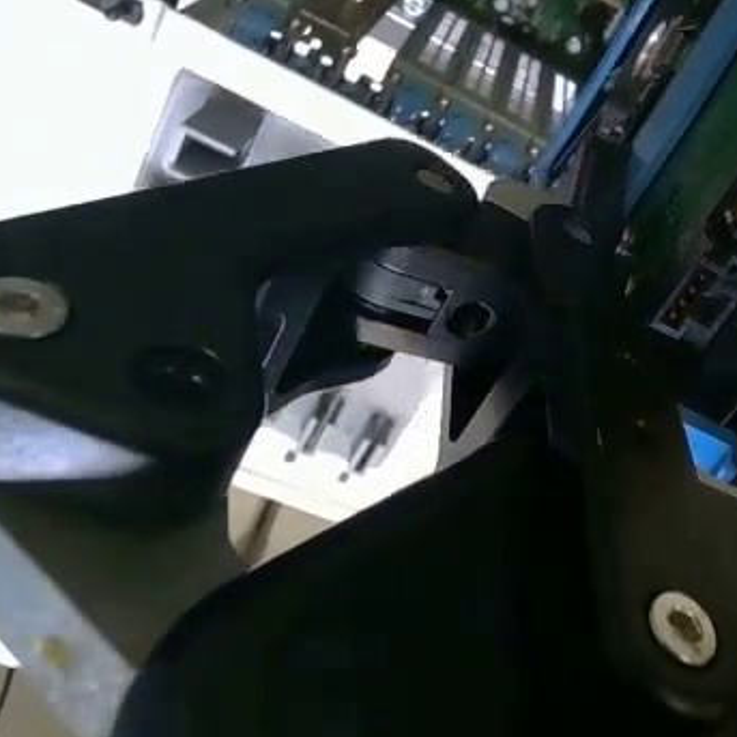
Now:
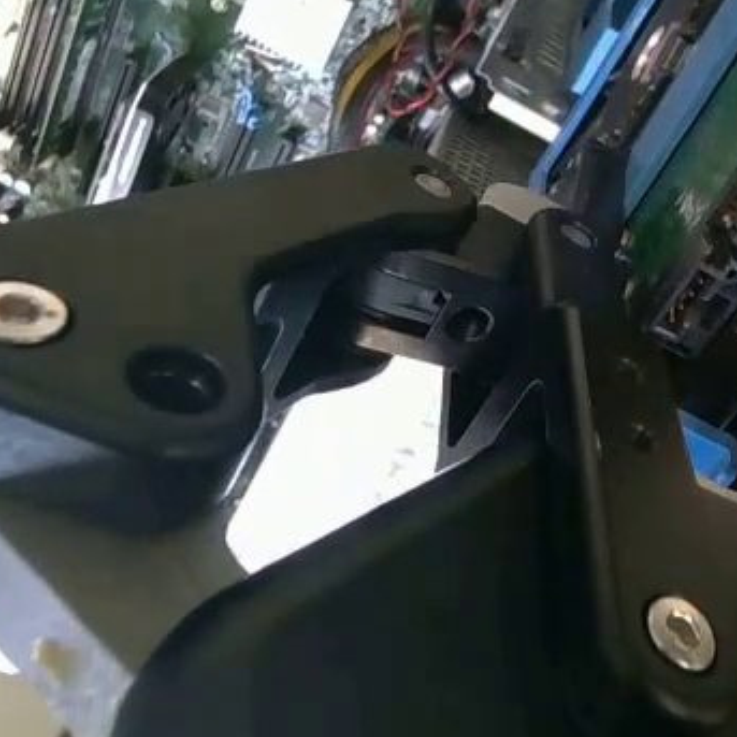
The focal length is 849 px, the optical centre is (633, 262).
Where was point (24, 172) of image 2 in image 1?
out of view
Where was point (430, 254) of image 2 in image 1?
on the gripper
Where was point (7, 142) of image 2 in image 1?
out of view
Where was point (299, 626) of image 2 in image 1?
on the gripper
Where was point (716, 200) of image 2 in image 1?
moved
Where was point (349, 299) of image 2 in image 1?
on the gripper
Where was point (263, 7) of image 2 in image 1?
out of view
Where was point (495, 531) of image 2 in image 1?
on the gripper
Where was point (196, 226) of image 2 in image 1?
on the gripper
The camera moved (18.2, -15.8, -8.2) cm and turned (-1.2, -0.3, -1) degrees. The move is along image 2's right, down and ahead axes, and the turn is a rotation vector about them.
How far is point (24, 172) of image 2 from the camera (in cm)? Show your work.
Match in image 1: out of view, so can't triangulate
Depth by eye ≈ 45.5 cm
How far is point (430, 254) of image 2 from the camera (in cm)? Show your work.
Match in image 1: it moves with the camera, so can't triangulate
Depth by eye ≈ 10.0 cm
